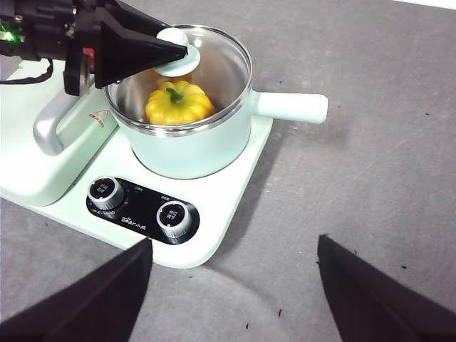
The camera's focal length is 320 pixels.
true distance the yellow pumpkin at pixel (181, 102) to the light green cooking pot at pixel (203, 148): 7 centimetres
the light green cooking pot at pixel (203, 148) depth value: 33 centimetres
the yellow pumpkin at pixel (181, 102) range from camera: 37 centimetres
